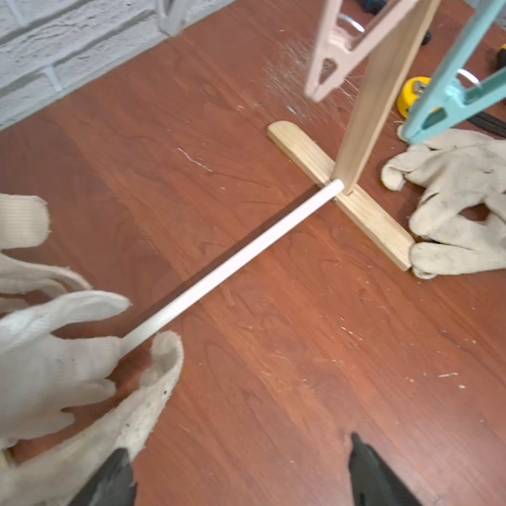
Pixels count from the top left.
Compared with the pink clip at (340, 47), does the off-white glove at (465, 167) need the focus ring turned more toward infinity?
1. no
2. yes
2
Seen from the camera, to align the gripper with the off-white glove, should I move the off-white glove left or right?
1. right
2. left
2
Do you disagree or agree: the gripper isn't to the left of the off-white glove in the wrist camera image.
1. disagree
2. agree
1
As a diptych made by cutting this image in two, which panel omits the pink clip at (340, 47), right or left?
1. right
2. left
2
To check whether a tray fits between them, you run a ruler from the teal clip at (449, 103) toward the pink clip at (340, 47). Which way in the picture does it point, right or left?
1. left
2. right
1
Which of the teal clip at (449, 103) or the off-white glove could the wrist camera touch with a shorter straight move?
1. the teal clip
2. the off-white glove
1
